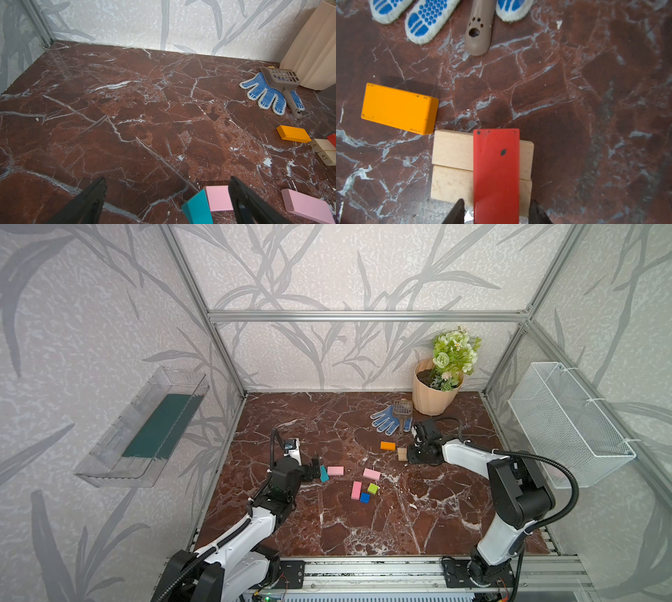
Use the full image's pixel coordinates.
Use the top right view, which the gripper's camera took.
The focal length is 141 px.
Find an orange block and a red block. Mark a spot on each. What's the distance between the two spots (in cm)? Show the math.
Orange block: at (398, 109), depth ≈ 11.2 cm
Red block: at (496, 172), depth ≈ 8.7 cm
Difference in the image plane ≈ 8.7 cm
Depth difference = 11.2 − 8.7 = 2.5 cm
Straight-line distance = √(difference in the image plane² + depth difference²) = √(8.7² + 2.5²) = 9.1 cm
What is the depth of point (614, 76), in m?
0.106
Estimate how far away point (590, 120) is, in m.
0.108
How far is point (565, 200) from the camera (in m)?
0.111
